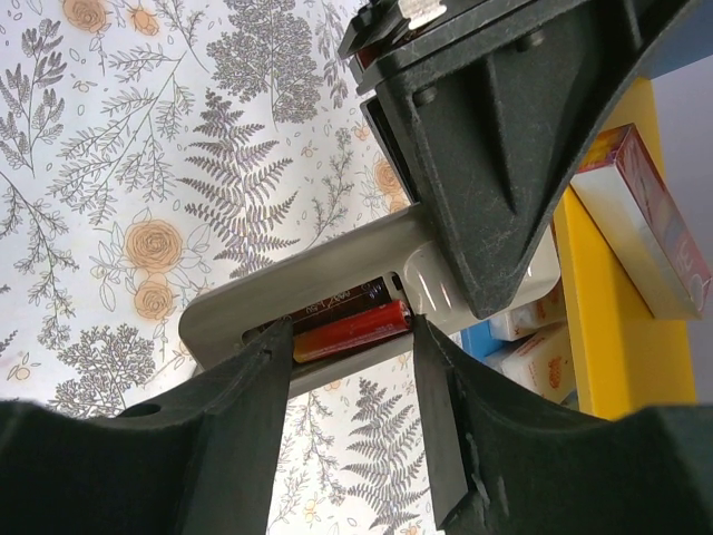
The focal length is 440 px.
Q1. Locate the red battery with one point. If something is missing from the image, reply "null".
A1. (x=351, y=330)

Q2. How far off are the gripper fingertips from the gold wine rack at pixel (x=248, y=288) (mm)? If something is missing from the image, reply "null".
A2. null

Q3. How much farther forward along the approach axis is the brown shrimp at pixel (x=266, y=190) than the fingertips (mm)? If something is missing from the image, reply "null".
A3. null

